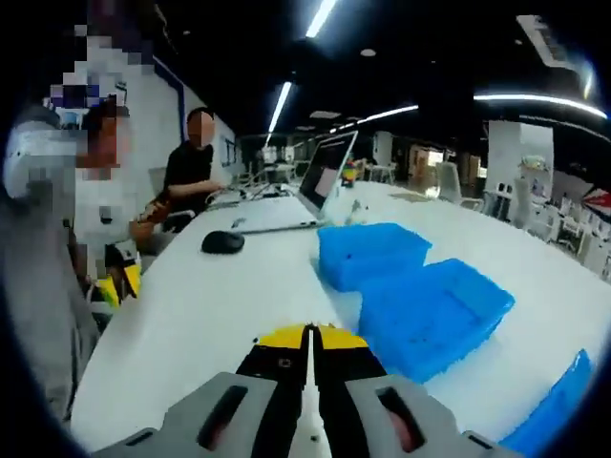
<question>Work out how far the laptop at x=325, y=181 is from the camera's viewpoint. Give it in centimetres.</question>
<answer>about 55.9cm</answer>
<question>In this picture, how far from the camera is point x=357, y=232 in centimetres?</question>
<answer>about 36.8cm</answer>
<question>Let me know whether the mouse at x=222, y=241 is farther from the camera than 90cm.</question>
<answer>no</answer>
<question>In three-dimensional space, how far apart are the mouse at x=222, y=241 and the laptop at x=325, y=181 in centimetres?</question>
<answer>about 32.5cm</answer>
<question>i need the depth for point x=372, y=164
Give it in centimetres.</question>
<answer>about 495.1cm</answer>
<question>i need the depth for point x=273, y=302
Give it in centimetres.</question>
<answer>about 25.2cm</answer>
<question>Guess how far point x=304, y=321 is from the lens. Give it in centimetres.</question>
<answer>about 22.1cm</answer>
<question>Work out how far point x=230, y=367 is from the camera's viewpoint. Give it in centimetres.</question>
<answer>about 15.1cm</answer>
